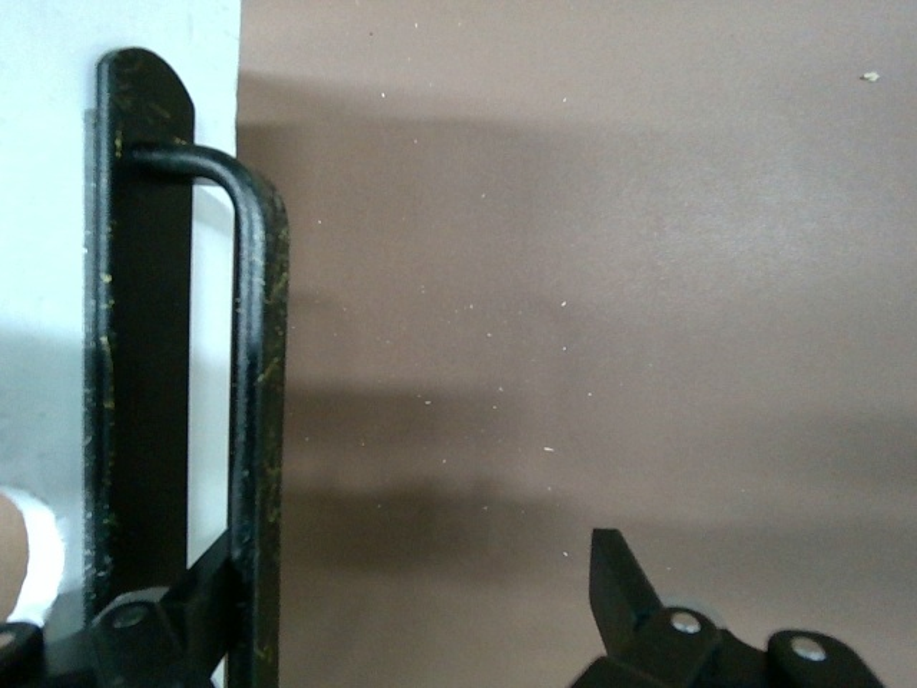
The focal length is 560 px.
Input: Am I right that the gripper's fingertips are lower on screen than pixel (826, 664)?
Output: No.
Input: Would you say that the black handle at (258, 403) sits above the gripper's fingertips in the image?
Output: Yes.
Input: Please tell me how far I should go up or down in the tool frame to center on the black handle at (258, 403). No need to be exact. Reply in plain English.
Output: You need 2 in up.
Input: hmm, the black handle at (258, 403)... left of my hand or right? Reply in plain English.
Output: The answer is left.
